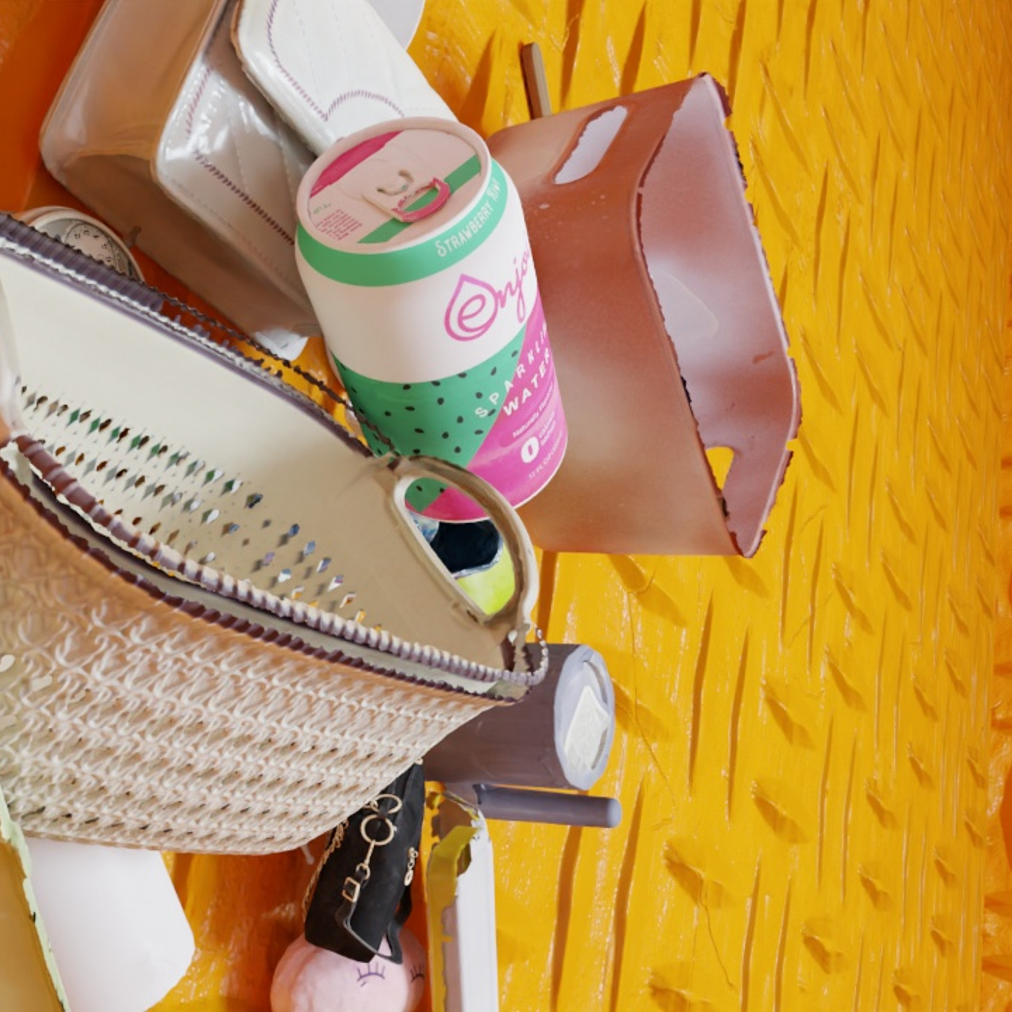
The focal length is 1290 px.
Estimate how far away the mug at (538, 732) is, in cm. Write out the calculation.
Opposite edges: (423, 760), (608, 760)
Real size ≈ 10.5 cm
Size in the image = 608 − 423 = 185 px
Depth = focal length × real size / size in the image = 1290 × 10.5 / 185 = 73.2 cm
